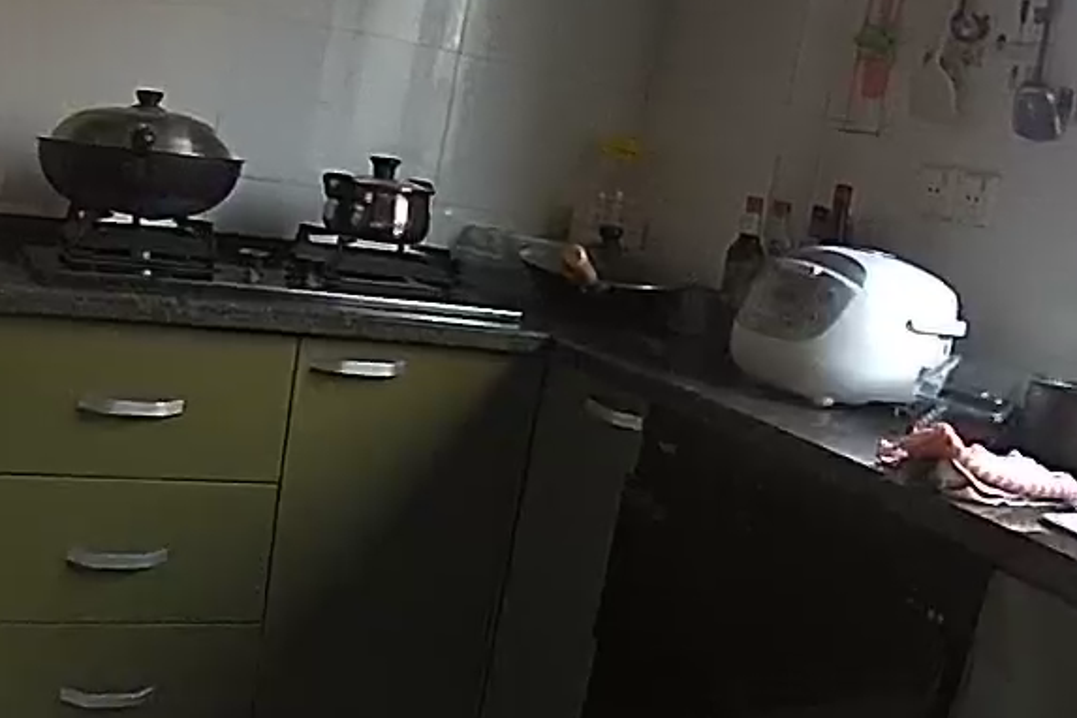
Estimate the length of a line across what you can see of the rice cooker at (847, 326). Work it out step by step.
Real span ≈ 29.8 cm
Edge pixels: (749, 290), (946, 364)
Span in pixels = √((946 − 749)² + (364 − 290)²) = 210 px
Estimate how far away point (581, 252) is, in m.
1.813
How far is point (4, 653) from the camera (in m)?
1.544
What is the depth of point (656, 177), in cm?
227.9
